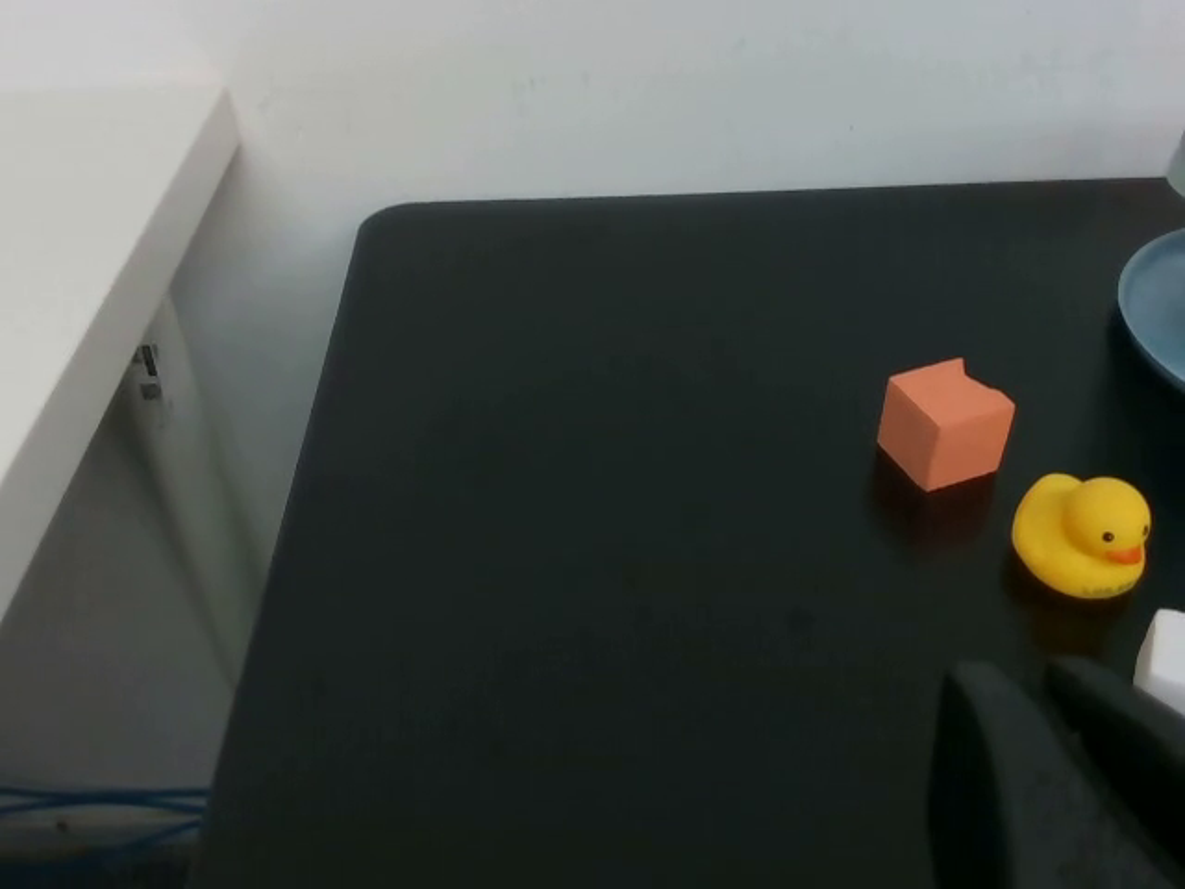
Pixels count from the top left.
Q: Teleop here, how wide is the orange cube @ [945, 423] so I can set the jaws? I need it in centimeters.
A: Best guess: 6.1 cm.
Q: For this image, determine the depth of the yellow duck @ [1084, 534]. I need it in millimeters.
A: It's 433 mm away.
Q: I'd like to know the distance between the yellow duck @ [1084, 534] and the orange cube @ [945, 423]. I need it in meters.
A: It's about 0.071 m.
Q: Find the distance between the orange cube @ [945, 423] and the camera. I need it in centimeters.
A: Looks like 47.2 cm.
